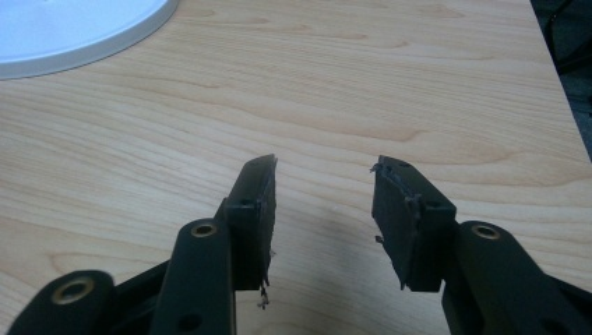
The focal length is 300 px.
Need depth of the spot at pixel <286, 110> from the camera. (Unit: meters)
0.193 meters
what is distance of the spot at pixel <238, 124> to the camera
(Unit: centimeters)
18.5 centimeters
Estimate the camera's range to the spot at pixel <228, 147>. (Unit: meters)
0.175 meters
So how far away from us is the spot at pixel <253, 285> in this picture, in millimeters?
80 millimeters
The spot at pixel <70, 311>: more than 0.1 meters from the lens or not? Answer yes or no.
no
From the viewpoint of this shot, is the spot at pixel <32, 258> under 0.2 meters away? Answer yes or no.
yes
